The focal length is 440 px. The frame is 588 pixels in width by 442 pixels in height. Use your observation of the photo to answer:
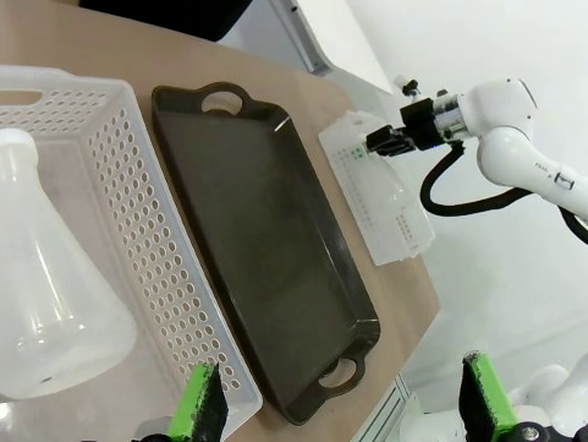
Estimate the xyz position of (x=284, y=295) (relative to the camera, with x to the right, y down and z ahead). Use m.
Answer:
(-0.012, 0.090, 0.530)

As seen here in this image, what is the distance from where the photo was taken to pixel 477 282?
5.443ft

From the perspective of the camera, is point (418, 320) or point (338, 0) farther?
point (338, 0)

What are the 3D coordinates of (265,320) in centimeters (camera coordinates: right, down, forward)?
(-3.2, 10.9, 48.2)

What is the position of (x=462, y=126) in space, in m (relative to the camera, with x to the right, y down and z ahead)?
(0.293, -0.167, 0.725)

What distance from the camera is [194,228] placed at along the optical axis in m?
0.45

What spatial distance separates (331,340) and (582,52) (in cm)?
136.5

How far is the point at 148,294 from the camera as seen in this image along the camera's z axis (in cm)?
36.3

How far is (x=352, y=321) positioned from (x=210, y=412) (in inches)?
21.24

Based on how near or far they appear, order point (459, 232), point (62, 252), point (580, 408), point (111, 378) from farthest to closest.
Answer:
1. point (459, 232)
2. point (580, 408)
3. point (111, 378)
4. point (62, 252)

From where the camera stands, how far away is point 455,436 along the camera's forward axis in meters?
0.83

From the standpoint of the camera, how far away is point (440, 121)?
740 mm

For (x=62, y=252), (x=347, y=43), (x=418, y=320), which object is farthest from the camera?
(x=347, y=43)

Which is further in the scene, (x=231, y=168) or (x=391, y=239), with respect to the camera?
(x=391, y=239)

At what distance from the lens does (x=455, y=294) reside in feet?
5.62

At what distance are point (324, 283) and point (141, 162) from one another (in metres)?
0.34

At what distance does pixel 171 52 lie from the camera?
544 mm

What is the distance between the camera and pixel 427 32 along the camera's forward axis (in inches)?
56.55

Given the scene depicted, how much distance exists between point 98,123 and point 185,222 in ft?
0.46

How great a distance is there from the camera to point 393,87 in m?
1.52

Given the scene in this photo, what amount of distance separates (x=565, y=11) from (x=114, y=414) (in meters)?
1.66

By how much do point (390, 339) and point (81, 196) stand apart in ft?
1.81

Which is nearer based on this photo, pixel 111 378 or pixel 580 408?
pixel 111 378
